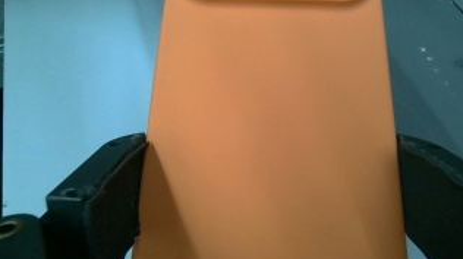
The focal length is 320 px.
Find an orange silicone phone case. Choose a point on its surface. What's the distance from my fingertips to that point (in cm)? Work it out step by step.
Where the fingertips would meet: pixel (260, 145), depth ≈ 11.2 cm
Orange silicone phone case: pixel (273, 227), depth ≈ 7.6 cm
Forward = object depth - fingertip depth = 7.6 - 11.2 = -3.6 cm
Right of the fingertips ≈ 0.0 cm
Down from the fingertips ≈ 1.8 cm
Distance = sqrt(forward^2 + right^2 + down^2) = sqrt((-3.6)^2 + 0.0^2 + 1.8^2) = 4.0 cm
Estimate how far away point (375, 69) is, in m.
0.087
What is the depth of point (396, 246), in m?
0.075
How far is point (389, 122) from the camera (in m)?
0.083
